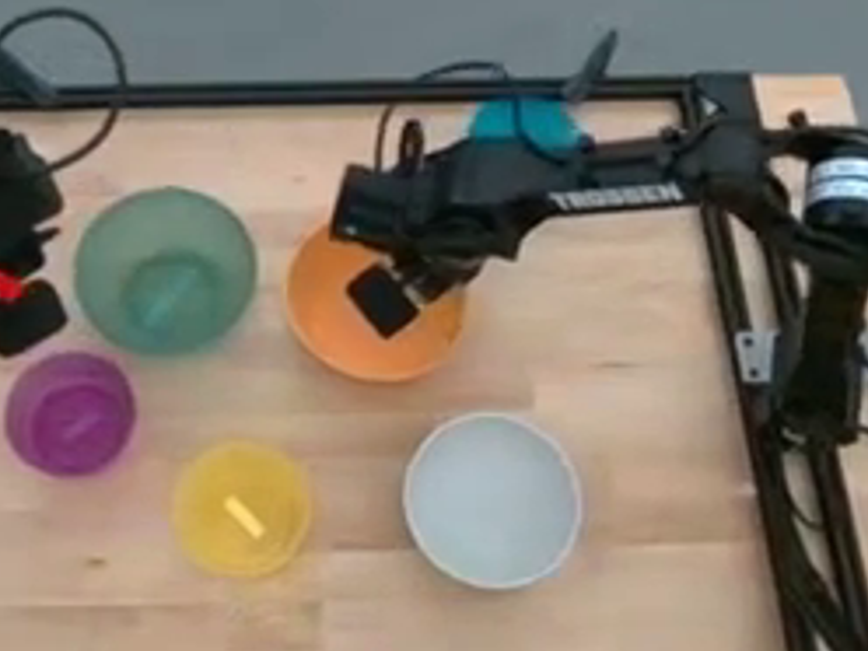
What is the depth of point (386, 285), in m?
0.99
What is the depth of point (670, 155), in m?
0.74
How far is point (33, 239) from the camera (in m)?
0.81
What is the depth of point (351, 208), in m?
0.89
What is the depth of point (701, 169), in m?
0.72
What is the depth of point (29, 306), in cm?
78.2
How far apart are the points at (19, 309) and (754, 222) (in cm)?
49.9
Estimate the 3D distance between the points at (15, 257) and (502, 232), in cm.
35.7
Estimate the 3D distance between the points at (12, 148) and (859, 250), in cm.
55.2
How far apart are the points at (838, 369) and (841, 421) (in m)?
0.06
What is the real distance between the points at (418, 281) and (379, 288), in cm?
4.2
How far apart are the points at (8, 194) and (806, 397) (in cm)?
65.8
